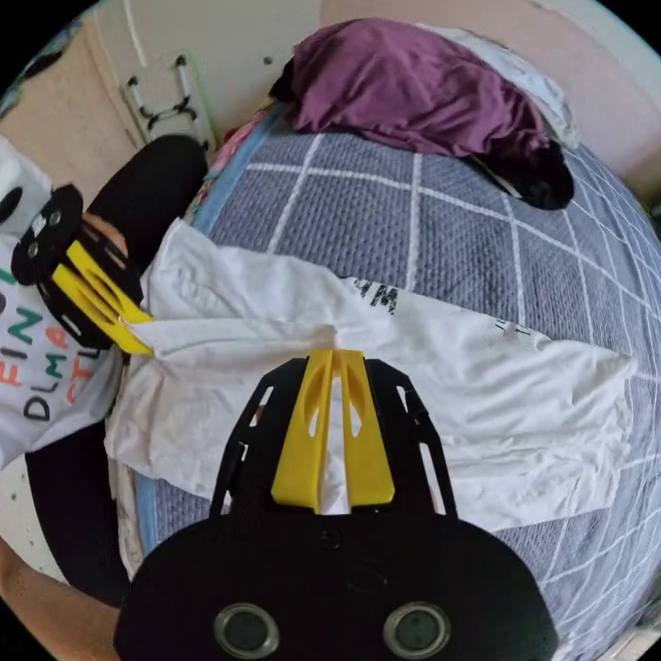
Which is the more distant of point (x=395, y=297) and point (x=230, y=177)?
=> Point (x=230, y=177)
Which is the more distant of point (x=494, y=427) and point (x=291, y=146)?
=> Point (x=291, y=146)
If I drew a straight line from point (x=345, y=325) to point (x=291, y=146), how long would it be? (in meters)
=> 0.294 m
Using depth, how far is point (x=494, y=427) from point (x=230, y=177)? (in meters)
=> 0.460 m
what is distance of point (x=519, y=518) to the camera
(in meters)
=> 0.171 m
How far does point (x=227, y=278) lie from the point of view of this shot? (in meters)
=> 0.227 m
